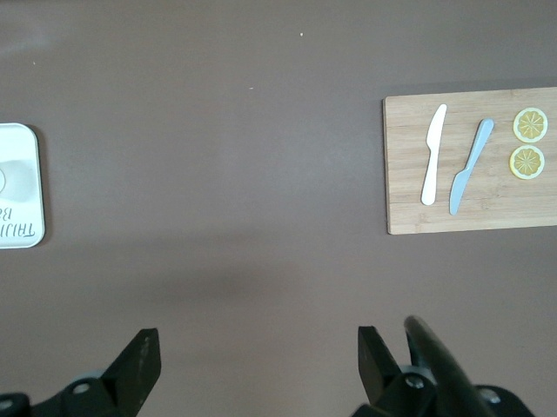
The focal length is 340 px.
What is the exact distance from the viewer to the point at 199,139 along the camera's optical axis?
1.937 feet

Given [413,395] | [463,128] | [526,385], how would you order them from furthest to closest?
1. [526,385]
2. [463,128]
3. [413,395]

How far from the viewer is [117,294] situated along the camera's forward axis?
0.610 metres

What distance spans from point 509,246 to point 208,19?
0.664 m

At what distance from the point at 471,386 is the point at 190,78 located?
60.1cm

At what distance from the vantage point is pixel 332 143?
588mm

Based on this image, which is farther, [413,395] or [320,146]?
[320,146]

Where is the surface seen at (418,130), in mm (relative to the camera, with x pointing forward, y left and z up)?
(574, -235, 136)

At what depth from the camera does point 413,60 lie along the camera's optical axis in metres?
0.578

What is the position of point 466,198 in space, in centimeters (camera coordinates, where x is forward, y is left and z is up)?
(58.0, -32.3, 2.0)

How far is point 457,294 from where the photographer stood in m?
0.602

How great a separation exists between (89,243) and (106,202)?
82 millimetres

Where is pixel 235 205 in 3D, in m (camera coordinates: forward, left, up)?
(0.597, 0.080, 0.008)

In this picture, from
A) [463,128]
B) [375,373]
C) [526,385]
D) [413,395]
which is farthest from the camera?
[526,385]

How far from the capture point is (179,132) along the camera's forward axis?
1.936ft

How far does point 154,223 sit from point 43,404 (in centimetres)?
52.0

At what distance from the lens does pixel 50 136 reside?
593 millimetres

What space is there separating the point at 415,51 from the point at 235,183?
38.7cm

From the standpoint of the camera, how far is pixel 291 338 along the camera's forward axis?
61.1cm

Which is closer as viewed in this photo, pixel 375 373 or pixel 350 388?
pixel 375 373

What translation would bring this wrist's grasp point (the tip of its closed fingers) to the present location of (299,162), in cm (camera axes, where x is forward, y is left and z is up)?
(42.7, -4.4, 14.4)

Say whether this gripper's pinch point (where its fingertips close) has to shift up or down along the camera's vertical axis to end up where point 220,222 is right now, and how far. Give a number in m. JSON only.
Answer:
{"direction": "up", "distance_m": 0.037}

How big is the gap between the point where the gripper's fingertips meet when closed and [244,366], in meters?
0.509

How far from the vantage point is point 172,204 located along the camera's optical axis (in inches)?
23.55

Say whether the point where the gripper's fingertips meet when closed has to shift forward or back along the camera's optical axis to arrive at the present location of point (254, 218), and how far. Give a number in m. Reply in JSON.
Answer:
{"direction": "forward", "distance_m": 0.434}

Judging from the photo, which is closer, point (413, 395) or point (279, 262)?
point (413, 395)

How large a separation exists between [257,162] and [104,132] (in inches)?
10.82
